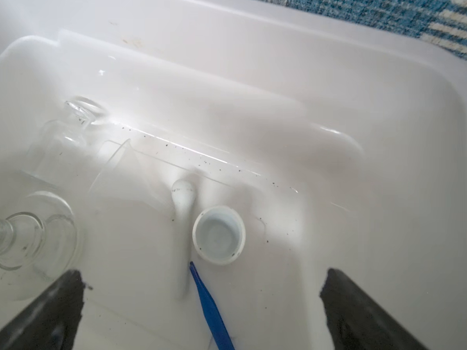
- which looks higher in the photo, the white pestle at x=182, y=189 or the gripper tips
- The white pestle at x=182, y=189
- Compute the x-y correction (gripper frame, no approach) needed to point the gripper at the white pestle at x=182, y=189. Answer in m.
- Left 0.018 meters and down 0.073 meters
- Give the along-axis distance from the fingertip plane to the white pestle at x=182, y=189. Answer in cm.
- Approximately 15.1 centimeters
